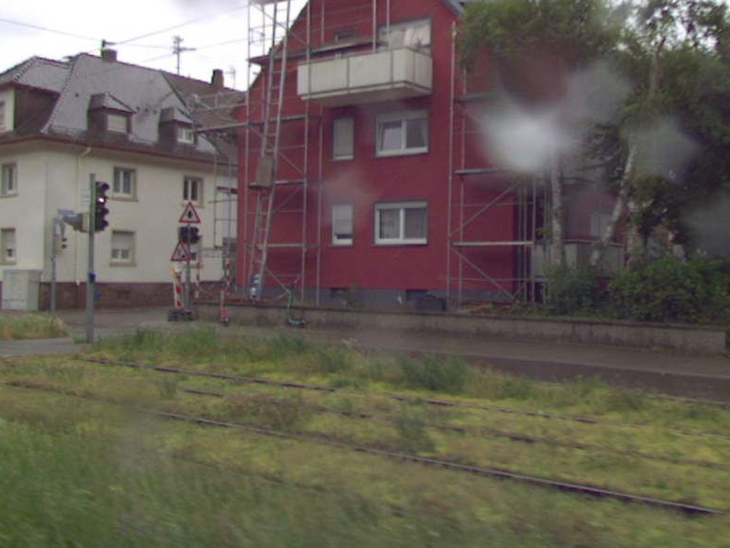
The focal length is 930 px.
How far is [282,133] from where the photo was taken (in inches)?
1229

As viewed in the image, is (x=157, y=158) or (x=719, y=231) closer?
(x=719, y=231)

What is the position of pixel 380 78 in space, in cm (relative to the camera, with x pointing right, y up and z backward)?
(46, 552, -2697)

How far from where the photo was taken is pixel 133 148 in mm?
41280

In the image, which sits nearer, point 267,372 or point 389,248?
point 267,372

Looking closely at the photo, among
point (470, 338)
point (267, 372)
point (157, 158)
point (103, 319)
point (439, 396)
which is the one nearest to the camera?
point (439, 396)

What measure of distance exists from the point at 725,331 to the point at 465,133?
10.3 meters

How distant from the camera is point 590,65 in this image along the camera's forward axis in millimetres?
22511

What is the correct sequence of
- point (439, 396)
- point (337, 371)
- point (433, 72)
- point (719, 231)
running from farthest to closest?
1. point (433, 72)
2. point (719, 231)
3. point (337, 371)
4. point (439, 396)

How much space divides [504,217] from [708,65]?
7.73 metres

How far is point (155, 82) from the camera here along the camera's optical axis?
158 feet

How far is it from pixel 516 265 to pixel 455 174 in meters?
3.24

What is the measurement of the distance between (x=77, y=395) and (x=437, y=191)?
16861 millimetres

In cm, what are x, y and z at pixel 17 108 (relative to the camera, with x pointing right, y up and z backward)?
(-1490, 687, -3991)

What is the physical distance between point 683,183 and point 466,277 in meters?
7.07

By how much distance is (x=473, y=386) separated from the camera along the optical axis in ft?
40.3

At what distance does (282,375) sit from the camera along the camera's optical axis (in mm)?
14338

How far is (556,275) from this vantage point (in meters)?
23.0

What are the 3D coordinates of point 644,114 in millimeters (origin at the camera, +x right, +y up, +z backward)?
(6135, 3396, -20250)

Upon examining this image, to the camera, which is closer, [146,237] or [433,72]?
[433,72]

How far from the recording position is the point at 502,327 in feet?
74.6

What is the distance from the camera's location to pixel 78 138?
3917 cm

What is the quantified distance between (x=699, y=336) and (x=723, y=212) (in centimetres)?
317
